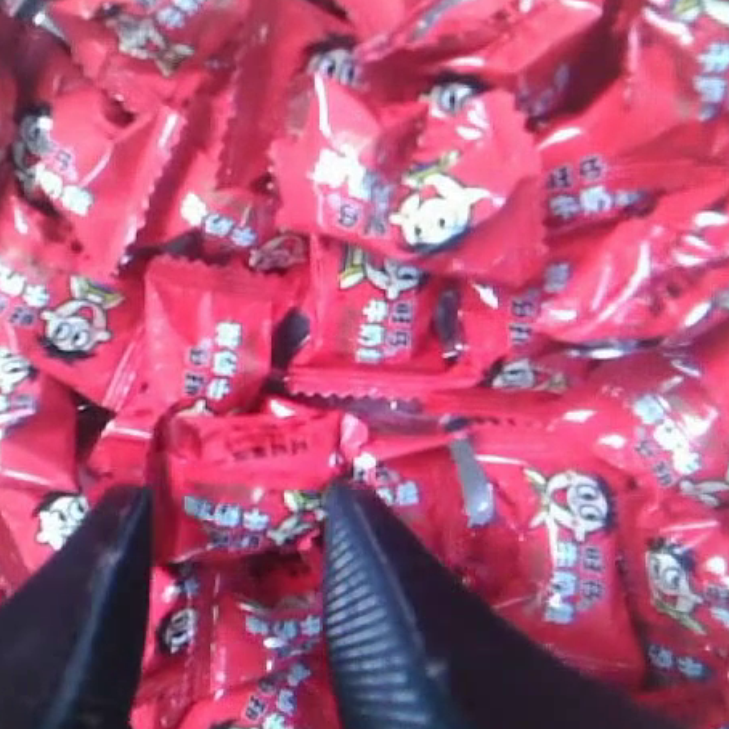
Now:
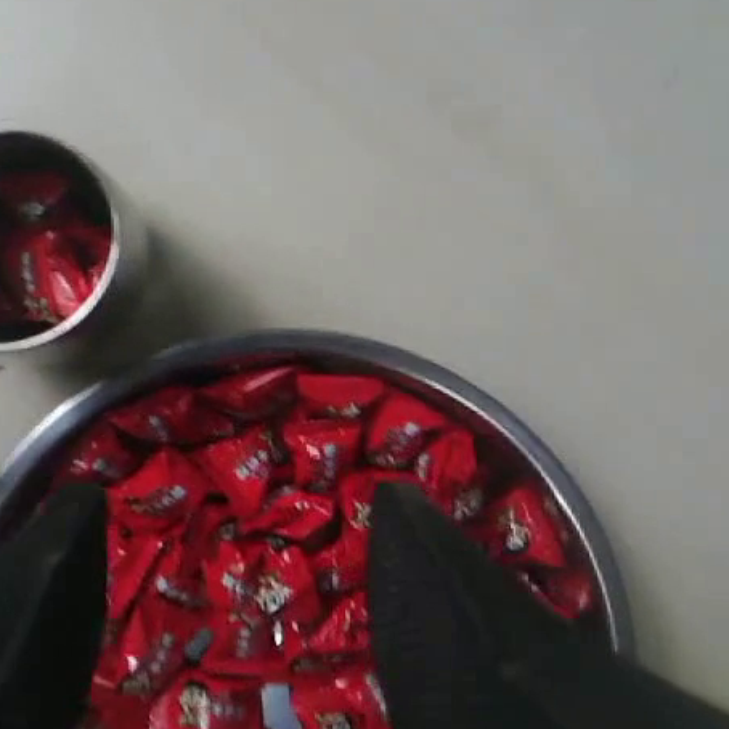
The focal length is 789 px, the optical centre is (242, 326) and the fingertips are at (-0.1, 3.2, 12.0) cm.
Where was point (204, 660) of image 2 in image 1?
[298, 367]
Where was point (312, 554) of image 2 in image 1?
[537, 129]
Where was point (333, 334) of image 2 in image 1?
out of view
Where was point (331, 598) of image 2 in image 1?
[580, 232]
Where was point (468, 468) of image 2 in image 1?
out of view
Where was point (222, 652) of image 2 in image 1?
[333, 351]
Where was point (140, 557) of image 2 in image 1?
[142, 157]
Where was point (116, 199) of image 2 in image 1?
out of view
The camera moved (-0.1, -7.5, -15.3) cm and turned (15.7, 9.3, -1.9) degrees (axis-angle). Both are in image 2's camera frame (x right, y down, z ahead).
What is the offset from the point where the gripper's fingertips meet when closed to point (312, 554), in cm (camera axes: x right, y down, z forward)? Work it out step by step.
Same point in image 1: (537, 129)
Lens distortion: small
Corrected for the turn = (537, 129) rotated by (-15.7, -9.3, 1.9) degrees = (394, 360)
Parallax in y = 360 - 554 = -194 px
Pixels from centre = 360 - 326 = 34 px
Depth = (focal length * move down - pixels from centre * move ahead) / parallax = (789 * (-7.5) - 34 * (-15.3)) / (-194) = (-5917.5 - (-520.2)) / (-194) = -5397.3 / (-194) = 27.8 cm
Right of the camera = (x - centre x) * depth / focal length = (312 - 242) * 27.8 / 789 = 2.5 cm
Down from the camera = (y - centre y) * depth / focal length = (554 - 326) * 27.8 / 789 = 8.0 cm
Offset = (right, down, depth) - fingertips = (2.5, 8.0, 27.8) - (-0.1, 3.2, 12.0) = (2.6, 4.8, 15.8) cm
Would the fingertips close on that exact spot? no
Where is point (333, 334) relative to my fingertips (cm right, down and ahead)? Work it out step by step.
Same point in image 1: out of view, so can't triangulate
Estimated depth: about 26.5 cm
Right of the camera = (x - centre x) * depth / focal length = (333 - 242) * 26.5 / 789 = 3.1 cm
Down from the camera = (y - centre y) * depth / focal length = (334 - 326) * 26.5 / 789 = 0.3 cm
Offset = (right, down, depth) - fingertips = (3.1, 0.3, 26.5) - (-0.1, 3.2, 12.0) = (3.2, -2.9, 14.5) cm
Would the fingertips close on that exact spot? no
